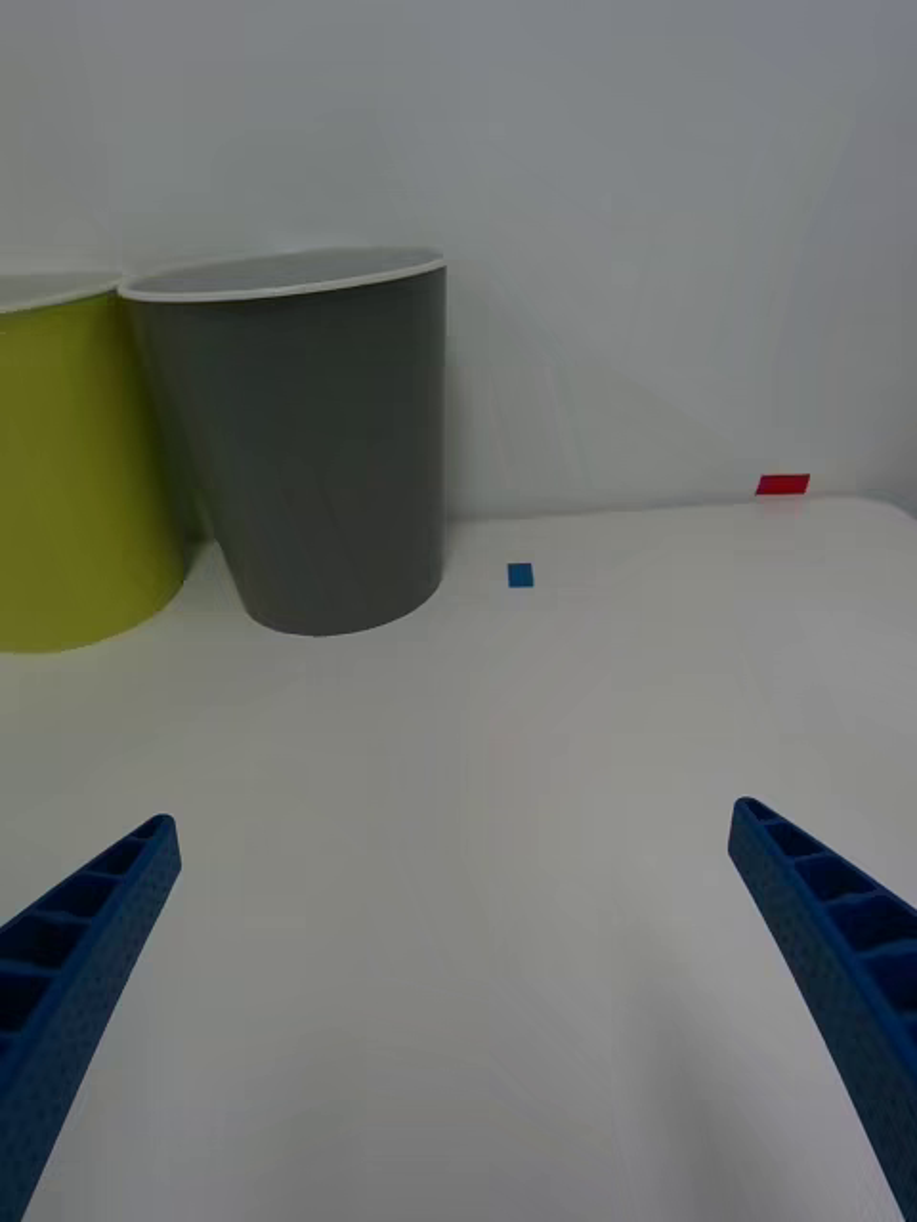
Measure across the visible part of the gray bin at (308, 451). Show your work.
Real span ~ 29.4 cm
Edge pixels: (280, 254), (313, 634)
Span in the image = sqrt((313 - 280)**2 + (634 - 254)**2) = 381 px
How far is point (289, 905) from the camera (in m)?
0.346
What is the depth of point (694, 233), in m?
0.528
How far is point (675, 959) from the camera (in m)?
0.293
